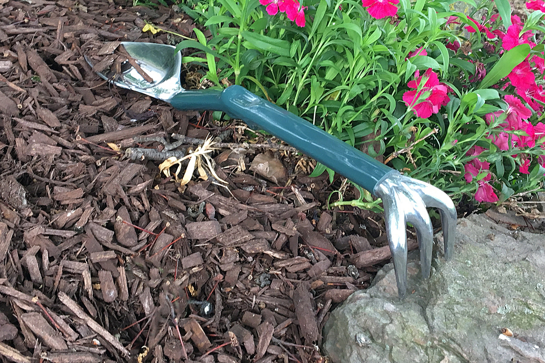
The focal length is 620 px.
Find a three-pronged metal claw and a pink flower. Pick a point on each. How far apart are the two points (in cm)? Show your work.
Three-pronged metal claw: pixel (415, 213), depth: about 45.7 cm
Pink flower: pixel (429, 93), depth: about 52.7 cm
Gap across the image: about 9.7 cm
Depth gap = 52.7 - 45.7 = 7.0 cm
Straight-line distance = sqrt(gap across the image^2 + depth gap^2) = sqrt(9.7^2 + 7.0^2) = 12.0 cm
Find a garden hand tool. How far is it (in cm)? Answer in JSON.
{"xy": [306, 139], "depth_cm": 50.1}
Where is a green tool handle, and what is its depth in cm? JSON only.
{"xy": [287, 131], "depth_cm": 51.0}
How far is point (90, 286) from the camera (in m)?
0.46
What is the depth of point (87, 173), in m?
0.53
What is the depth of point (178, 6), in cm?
77.4
